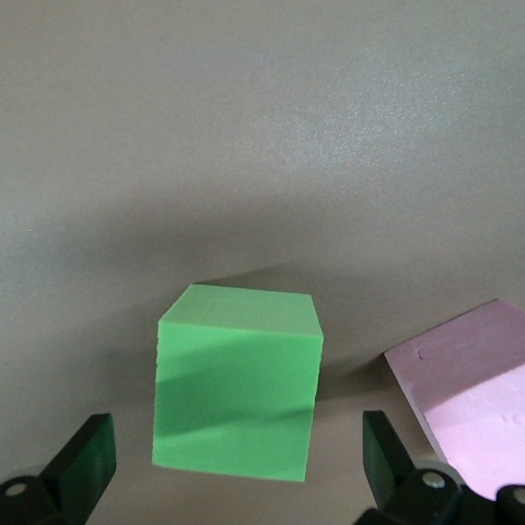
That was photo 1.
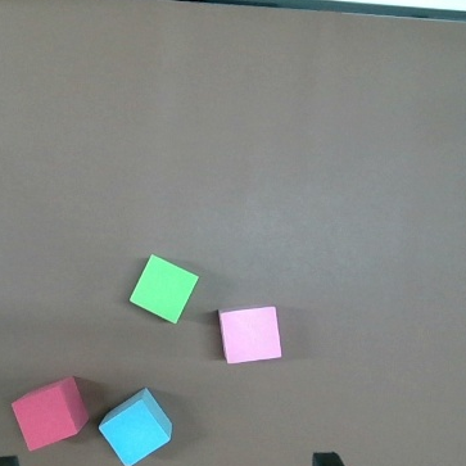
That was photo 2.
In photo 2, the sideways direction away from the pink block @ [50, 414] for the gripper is right.
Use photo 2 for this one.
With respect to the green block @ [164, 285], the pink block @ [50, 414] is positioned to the left in the frame.
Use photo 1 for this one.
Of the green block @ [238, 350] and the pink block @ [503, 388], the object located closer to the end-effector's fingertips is the green block.
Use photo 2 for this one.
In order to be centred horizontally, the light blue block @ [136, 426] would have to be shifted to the right.
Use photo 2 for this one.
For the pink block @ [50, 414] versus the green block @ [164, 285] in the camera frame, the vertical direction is down.
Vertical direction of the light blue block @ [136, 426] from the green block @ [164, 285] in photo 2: down
